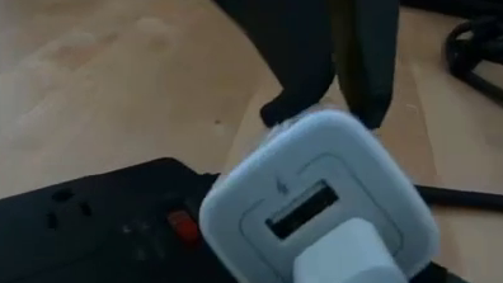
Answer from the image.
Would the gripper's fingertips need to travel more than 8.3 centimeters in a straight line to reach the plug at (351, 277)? Nope.
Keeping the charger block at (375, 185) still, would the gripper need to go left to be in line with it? Nope.
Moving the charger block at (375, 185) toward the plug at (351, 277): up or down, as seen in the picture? Down.
